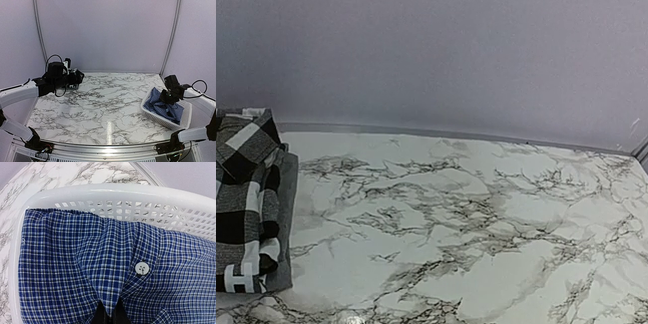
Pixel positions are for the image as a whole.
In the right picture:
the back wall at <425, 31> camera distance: 44.5 cm
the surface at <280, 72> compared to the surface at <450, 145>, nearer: the surface at <280, 72>
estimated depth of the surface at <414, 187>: 46.3 cm
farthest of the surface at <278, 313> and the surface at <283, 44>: the surface at <283, 44>
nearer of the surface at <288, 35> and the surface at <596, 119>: the surface at <288, 35>
